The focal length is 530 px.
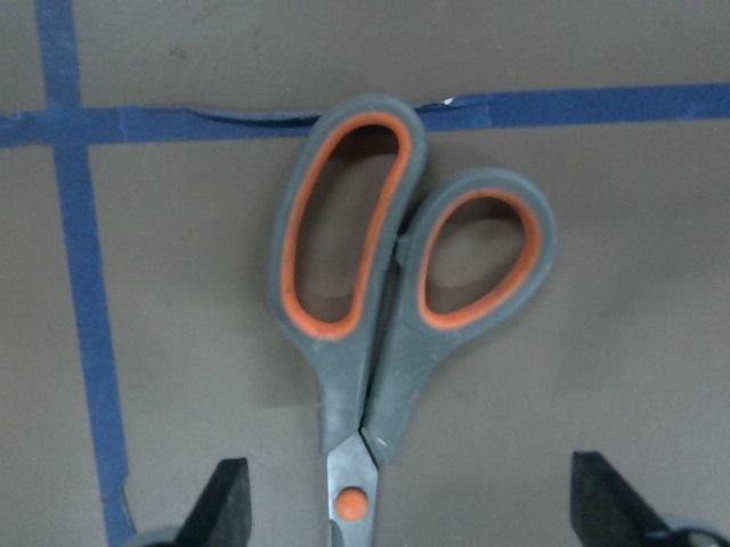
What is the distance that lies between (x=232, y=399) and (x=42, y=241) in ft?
0.237

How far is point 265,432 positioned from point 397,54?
0.120m

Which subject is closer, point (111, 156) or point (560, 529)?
point (111, 156)

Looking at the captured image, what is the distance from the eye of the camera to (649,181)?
15.6 cm

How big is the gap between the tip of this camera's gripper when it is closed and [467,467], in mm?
23

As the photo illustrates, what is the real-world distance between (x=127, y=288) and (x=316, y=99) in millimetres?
79

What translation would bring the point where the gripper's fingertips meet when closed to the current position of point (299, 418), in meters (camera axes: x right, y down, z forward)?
(-0.033, -0.013, 0.006)

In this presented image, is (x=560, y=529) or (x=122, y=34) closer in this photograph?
(x=122, y=34)

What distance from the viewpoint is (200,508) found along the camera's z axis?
11.8 cm

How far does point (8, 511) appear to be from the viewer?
0.553ft

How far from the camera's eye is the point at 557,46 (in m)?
0.149

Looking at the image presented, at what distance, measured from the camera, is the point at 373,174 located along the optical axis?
0.154 meters

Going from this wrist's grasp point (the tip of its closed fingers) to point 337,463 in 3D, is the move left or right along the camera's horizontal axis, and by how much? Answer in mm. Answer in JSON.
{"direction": "left", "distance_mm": 21}

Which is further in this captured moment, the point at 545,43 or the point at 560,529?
the point at 560,529

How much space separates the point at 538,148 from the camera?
154 mm

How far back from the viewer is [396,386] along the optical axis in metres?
0.156

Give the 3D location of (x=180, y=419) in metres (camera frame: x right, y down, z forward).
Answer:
(-0.058, 0.045, 0.165)

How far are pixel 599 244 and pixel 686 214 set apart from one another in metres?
0.027

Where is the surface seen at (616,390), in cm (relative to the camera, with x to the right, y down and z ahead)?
(7.9, 3.7, 16.8)

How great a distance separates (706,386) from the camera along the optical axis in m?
0.169

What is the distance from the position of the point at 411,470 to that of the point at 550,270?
7.7cm

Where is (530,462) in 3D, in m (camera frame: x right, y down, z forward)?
(0.053, 0.061, 0.172)

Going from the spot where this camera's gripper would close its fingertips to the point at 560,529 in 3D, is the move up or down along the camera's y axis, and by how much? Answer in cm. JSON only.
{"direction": "down", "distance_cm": 2.7}

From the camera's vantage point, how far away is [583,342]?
165mm
